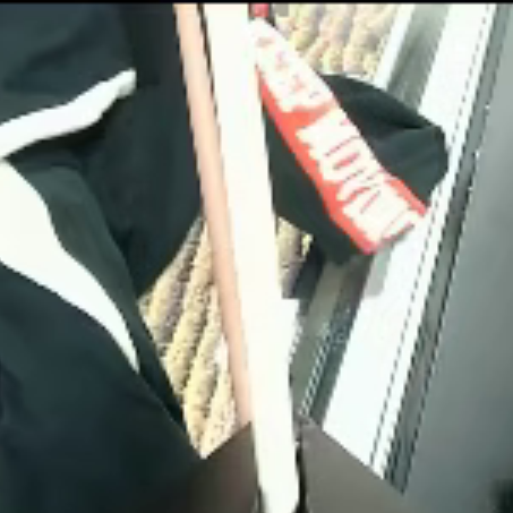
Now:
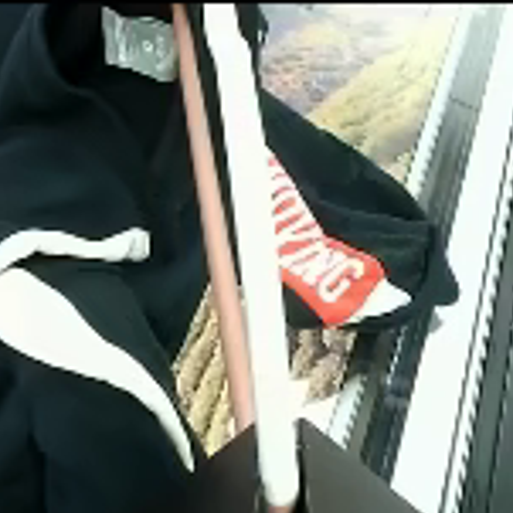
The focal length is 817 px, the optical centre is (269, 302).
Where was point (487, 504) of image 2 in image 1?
[438, 342]
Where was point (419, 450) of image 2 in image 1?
[378, 295]
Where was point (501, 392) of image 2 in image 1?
[456, 247]
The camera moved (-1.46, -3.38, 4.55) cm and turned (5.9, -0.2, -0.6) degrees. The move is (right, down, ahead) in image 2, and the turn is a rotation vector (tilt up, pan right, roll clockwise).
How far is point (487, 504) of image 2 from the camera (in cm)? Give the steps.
In image 1: (438, 342)
Lens distortion: small
Without the rotation = (438, 342) rotated by (-5.9, 0.2, 0.6) degrees = (442, 429)
Parallax in y = 429 - 504 = -75 px
Pixels from centre = 429 - 302 = 127 px
Depth = (focal length × move down - pixels from centre × move ahead) / parallax = (817 × (-3.38) - 127 × 4.55) / (-75) = (-2761.46 - 577.85) / (-75) = -3339.31 / (-75) = 44.5 cm
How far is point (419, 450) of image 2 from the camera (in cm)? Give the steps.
In image 1: (378, 295)
Lens distortion: small
Without the rotation = (378, 295) rotated by (-5.9, 0.2, 0.6) degrees = (381, 381)
Parallax in y = 381 - 450 = -69 px
Pixels from centre = 381 - 302 = 79 px
Depth = (focal length × move down - pixels from centre × move ahead) / parallax = (817 × (-3.38) - 79 × 4.55) / (-69) = (-2761.46 - 359.45) / (-69) = -3120.91 / (-69) = 45.2 cm
